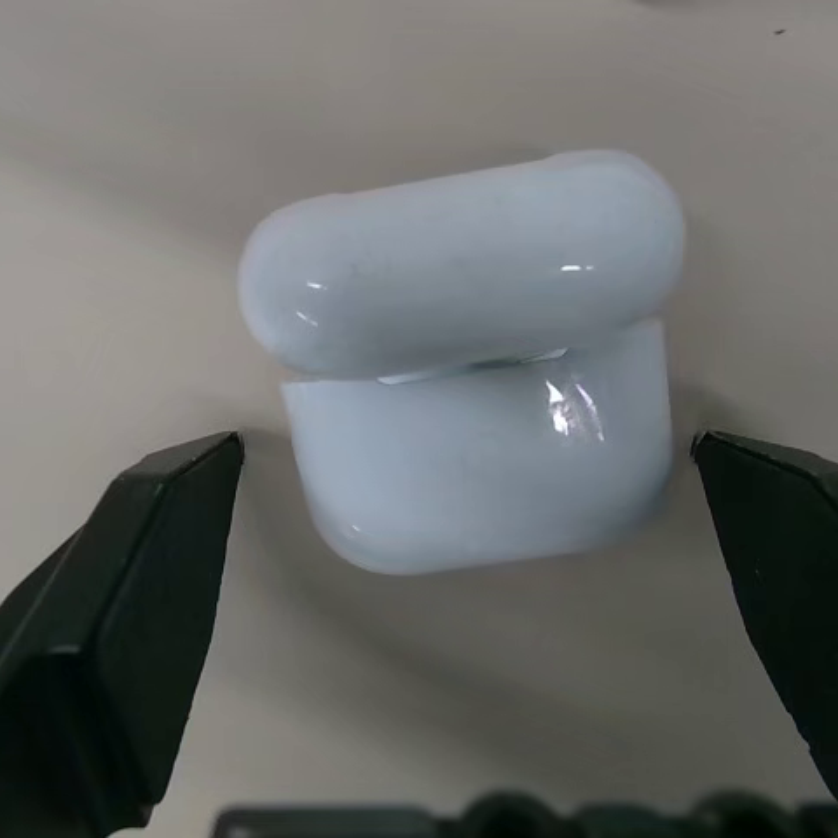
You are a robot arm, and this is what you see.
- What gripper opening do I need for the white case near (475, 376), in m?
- 0.049m, roughly.
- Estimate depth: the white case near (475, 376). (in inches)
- 3.3in from the camera.
